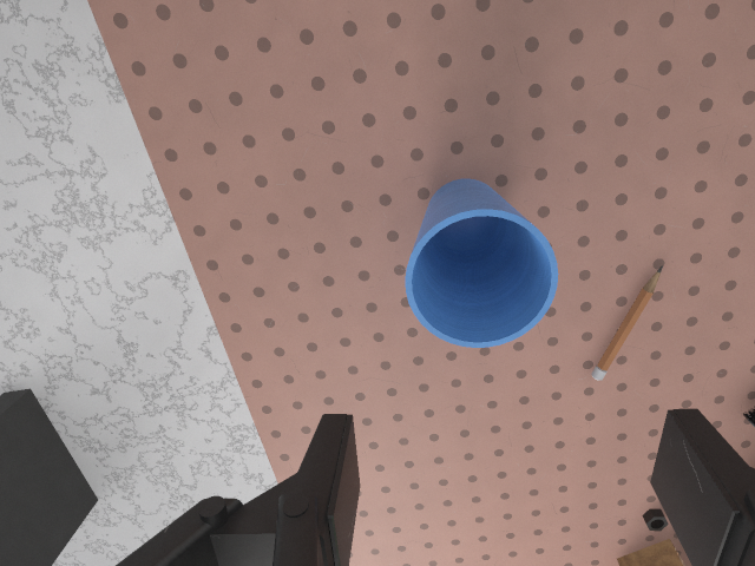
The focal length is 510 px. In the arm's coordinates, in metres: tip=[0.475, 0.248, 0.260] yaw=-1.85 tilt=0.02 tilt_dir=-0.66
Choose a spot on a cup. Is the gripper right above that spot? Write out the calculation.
Cup: pixel (479, 268)
Where the gripper would land: (455, 206)
Offset right in the image: about 0.013 m
Offset up in the image: about -0.031 m
Image right, in the arm's axes = (cos(yaw), sin(yaw)) = (cos(-1.85), sin(-1.85)) = (-0.276, -0.961)
Image up, in the arm's axes = (-sin(yaw), cos(yaw)) = (0.961, -0.276)
Move = offset right * image right + offset up * image up = 0.013 * (-0.276, -0.961) + (-0.031) * (0.961, -0.276) = (-0.033, -0.004) m
New position = tip + move = (0.475, 0.248) + (-0.033, -0.004) = (0.442, 0.244) m
Distance to move = sqrt((-0.033)^2 + (-0.004)^2) = 0.033 m
Lined up (within 0.02 m)? 0.033 >= 0.02, so no
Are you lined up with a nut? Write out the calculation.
Nut: pixel (655, 519)
Where the gripper would land: (455, 206)
Offset right in the image: about 0.163 m
Offset up in the image: about -0.266 m
Image right, in the arm's axes = (cos(yaw), sin(yaw)) = (cos(-1.85), sin(-1.85)) = (-0.276, -0.961)
Image up, in the arm's axes = (-sin(yaw), cos(yaw)) = (0.961, -0.276)
Move = offset right * image right + offset up * image up = 0.163 * (-0.276, -0.961) + (-0.266) * (0.961, -0.276) = (-0.301, -0.083) m
New position = tip + move = (0.475, 0.248) + (-0.301, -0.083) = (0.174, 0.165) m
Distance to move = sqrt((-0.301)^2 + (-0.083)^2) = 0.312 m
Lined up (within 0.02 m)? 0.312 >= 0.02, so no
